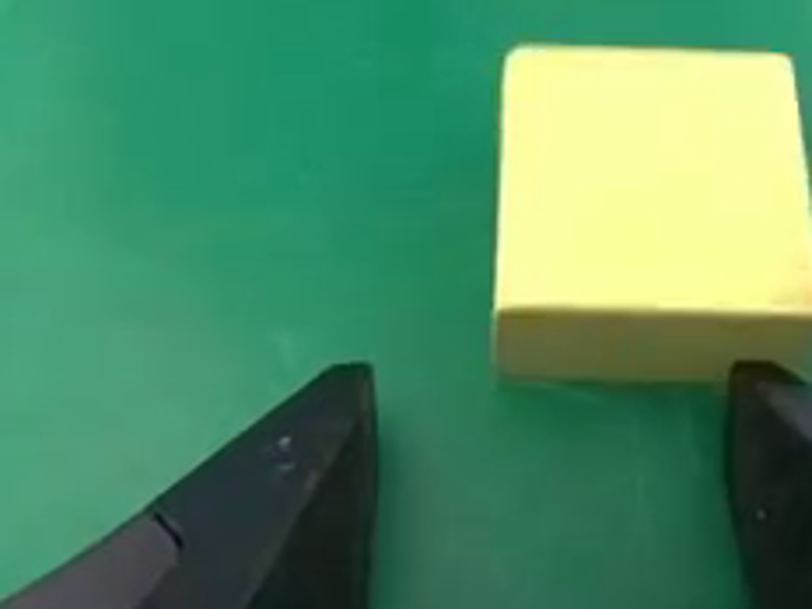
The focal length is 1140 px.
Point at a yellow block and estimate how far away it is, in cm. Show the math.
Position in the image: (656, 201)
Edges: (659, 50), (659, 383)
Span in pixels = 383 - 50 = 333 px
Real span ~ 3.2 cm
Depth = focal length * real span / span in pixels = 1140 * 3.2 / 333 = 11.0 cm
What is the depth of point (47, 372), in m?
0.108
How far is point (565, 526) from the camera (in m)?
0.098
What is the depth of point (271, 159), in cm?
12.0
